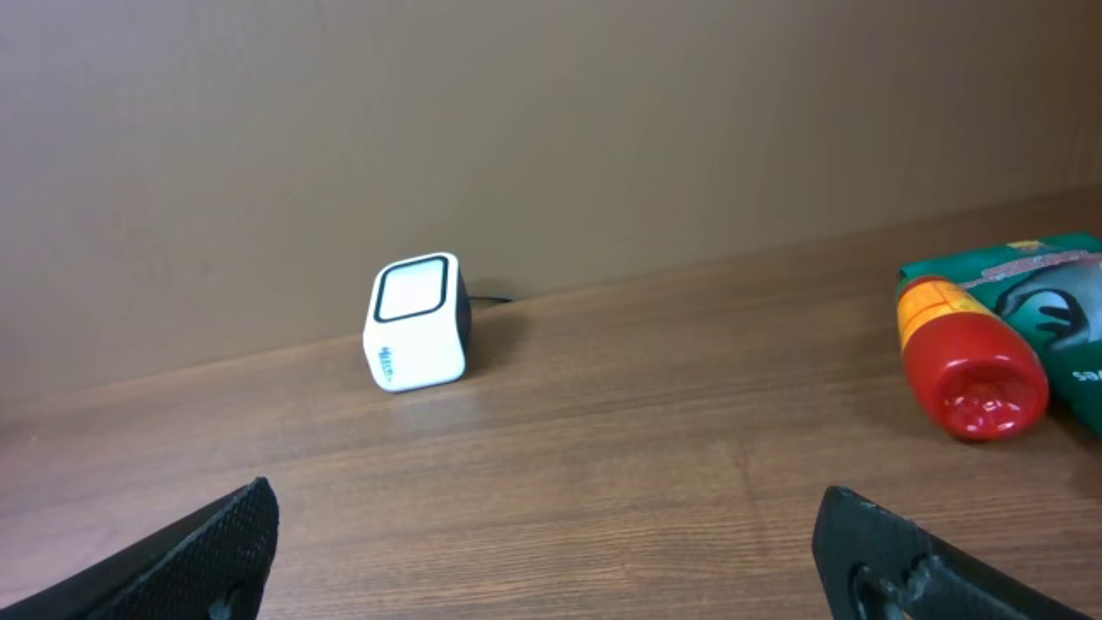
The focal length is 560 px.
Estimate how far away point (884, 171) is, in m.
0.571
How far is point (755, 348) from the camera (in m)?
0.450
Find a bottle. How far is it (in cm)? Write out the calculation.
Pixel: (965, 352)
Opposite edges: (921, 403), (1003, 321)
Apparent span = sqrt((1003 - 921)**2 + (403 - 321)**2) = 116 px
Physical span ~ 6.5 cm
Distance = focal length * physical span / apparent span = 560 * 6.5 / 116 = 31.4 cm
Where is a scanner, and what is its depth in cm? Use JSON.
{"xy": [417, 322], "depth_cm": 50.2}
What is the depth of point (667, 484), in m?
0.344
